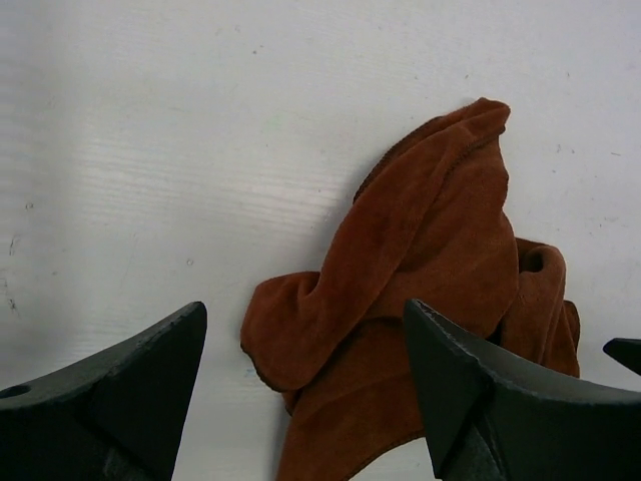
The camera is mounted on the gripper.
What's the straight distance from the spot at pixel (214, 374) over to the spot at pixel (620, 55)?
[a] 43.2 cm
[b] 19.8 cm
a

depth of the spot at pixel (204, 432)
[a] 24.0 cm
[b] 14.1 cm
[c] 40.9 cm
a

From the camera, how far is the spot at pixel (214, 374)?
[a] 24.3 cm
[b] 12.0 cm
a

Depth to the spot at pixel (202, 23), please.
[a] 25.0 cm
[b] 11.7 cm
a

depth from camera for the spot at pixel (87, 439)
[a] 4.0 cm
[b] 2.2 cm
[c] 7.2 cm
c

